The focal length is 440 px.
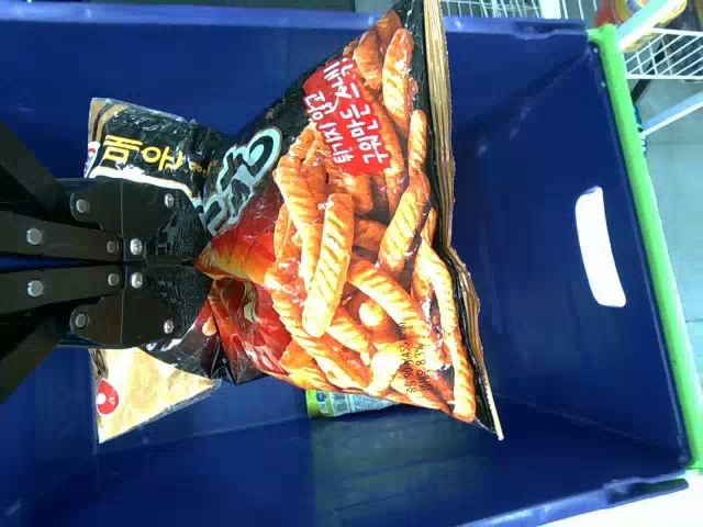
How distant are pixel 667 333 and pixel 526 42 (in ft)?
0.256

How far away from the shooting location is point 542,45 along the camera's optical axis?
0.355ft

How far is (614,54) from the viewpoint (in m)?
0.109

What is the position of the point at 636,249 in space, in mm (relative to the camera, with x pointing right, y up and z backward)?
(69, 3, -106)

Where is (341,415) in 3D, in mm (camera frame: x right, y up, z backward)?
(-6, -63, -176)

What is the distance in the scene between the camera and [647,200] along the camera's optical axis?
104 millimetres

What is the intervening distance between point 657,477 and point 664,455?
13mm

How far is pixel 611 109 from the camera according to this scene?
11.0 centimetres

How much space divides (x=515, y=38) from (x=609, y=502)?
106 millimetres

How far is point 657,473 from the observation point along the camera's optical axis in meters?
0.094

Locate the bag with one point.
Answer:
(352,231)

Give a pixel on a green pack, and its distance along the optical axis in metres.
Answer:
(346,404), 0.175 metres

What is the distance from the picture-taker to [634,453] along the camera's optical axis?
4.15 inches

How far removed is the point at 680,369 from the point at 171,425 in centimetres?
17.3

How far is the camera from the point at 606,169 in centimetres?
11.3

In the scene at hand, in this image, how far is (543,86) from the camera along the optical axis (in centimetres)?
13.0
